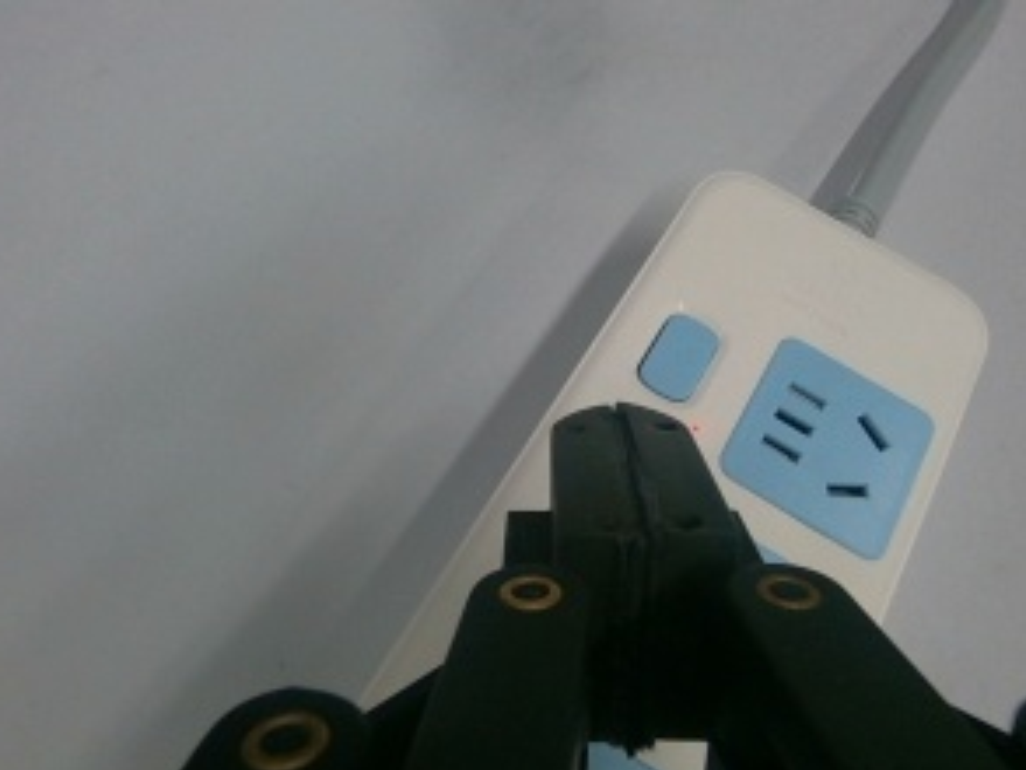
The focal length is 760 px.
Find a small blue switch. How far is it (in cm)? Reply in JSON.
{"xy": [677, 362], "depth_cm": 14.7}
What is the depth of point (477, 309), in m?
0.179
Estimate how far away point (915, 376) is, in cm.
15.2
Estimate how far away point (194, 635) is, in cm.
14.6
